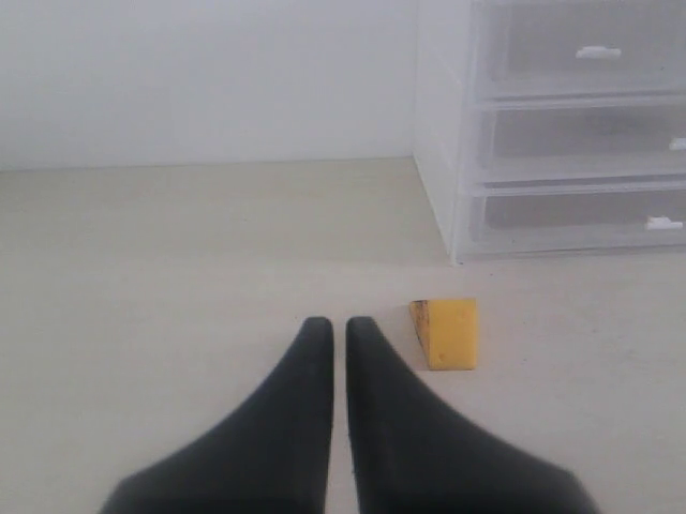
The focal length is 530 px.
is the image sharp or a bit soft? It's a bit soft, with little fine detail visible.
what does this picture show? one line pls A wrist camera view of a dark two-finger gripper over a light surface with a yellow-orange block and a set of drawers.
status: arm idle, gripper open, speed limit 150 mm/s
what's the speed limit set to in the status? The speed limit is set to 150 mm/s.
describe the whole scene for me A small yellow-orange block sits on a pale, mostly empty surface. Behind it on the right is a grey drawer unit with light handles, against a plain whitish wall. Two dark gripper fingers reach in from the bottom edge.
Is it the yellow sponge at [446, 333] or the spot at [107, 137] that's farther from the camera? the spot at [107, 137]
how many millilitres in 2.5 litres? 2500 ml
